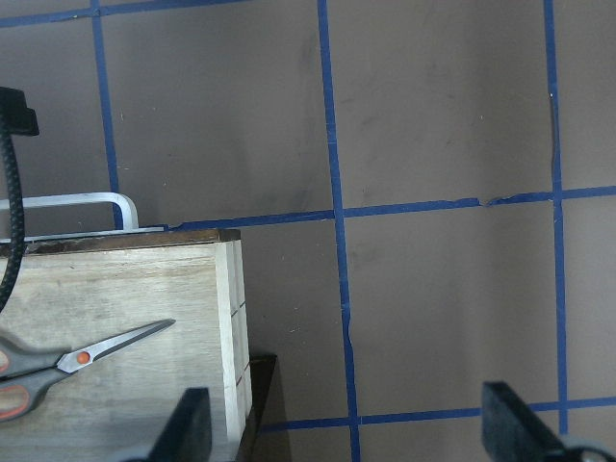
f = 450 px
deeper of the spot at [113, 218] and the spot at [41, 381] = The spot at [113, 218].
farther one between the spot at [269, 305] and the spot at [99, 387] = The spot at [269, 305].
range to the spot at [499, 424] = 13 cm.
the spot at [409, 282] distance from viewpoint = 49 cm.
straight-line distance the spot at [113, 218] to the spot at [508, 296] = 45 cm.
depth to the spot at [508, 296] = 49 cm.
